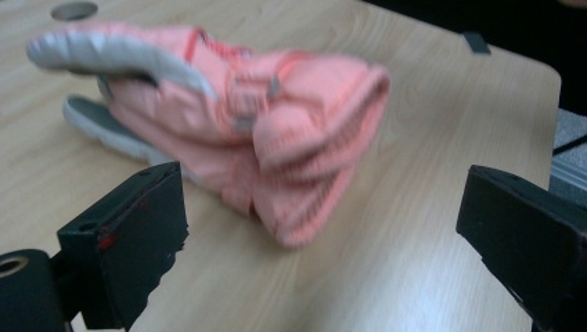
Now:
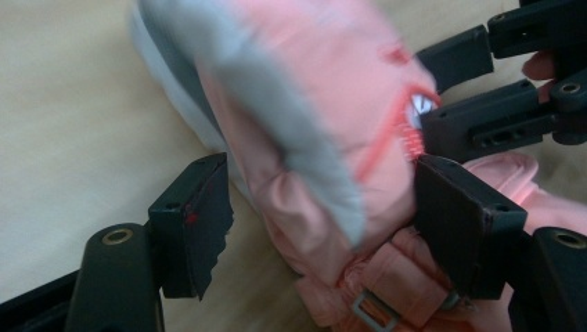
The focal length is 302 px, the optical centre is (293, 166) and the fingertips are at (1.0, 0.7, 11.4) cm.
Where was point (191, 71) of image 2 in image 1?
[106, 113]
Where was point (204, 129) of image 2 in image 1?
[130, 147]
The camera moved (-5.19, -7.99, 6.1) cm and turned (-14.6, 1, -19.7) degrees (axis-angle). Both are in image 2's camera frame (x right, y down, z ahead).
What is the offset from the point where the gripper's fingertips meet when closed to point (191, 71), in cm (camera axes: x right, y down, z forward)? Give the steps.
In image 1: (106, 113)
Lens distortion: small
Corrected for the turn = (106, 113) rotated by (14.6, -1, 19.7) degrees = (124, -43)
Parallax in y = -43 − 71 = -114 px
Pixels from centre = -43 − 166 = -209 px
Depth = (focal length × move down − pixels from centre × move ahead) / parallax = (302 × (-7.99) − (-209) × 6.1) / (-114) = (-2412.98 − (-1274.9)) / (-114) = -1138.08 / (-114) = 10.0 cm
Right of the camera = (x − centre x) × depth / focal length = (191 − 293) × 10.0 / 302 = -3.4 cm
Down from the camera = (y − centre y) × depth / focal length = (71 − 166) × 10.0 / 302 = -3.1 cm
From the fingertips = (right, down, depth) − fingertips = (-3.4, -3.1, 10.0) − (1.0, 0.7, 11.4) = (-4.4, -3.8, -1.4) cm
Would the fingertips close on that exact spot? no
